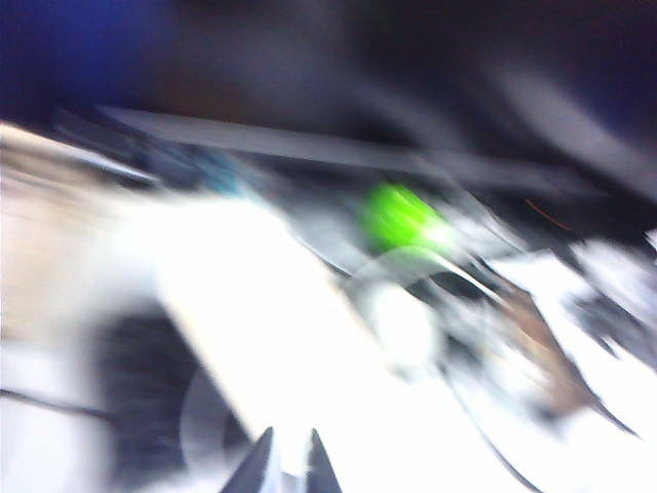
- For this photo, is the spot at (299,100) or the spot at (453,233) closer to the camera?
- The spot at (299,100).
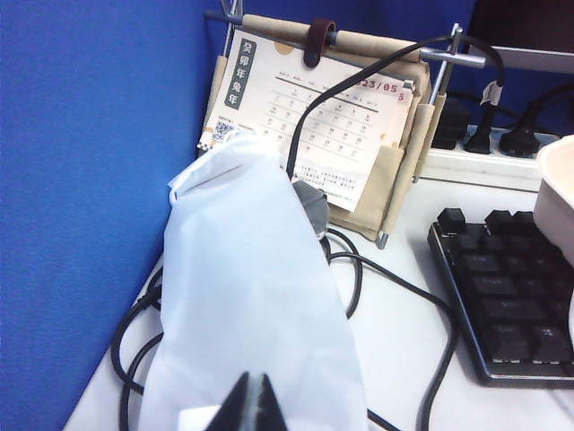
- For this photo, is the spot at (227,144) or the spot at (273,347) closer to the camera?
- The spot at (273,347).
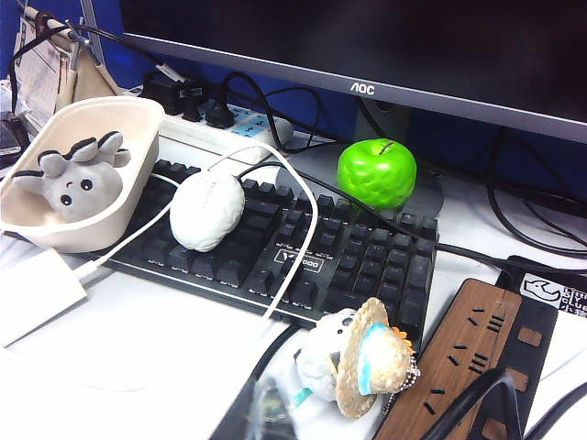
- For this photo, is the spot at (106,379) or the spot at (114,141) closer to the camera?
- The spot at (106,379).
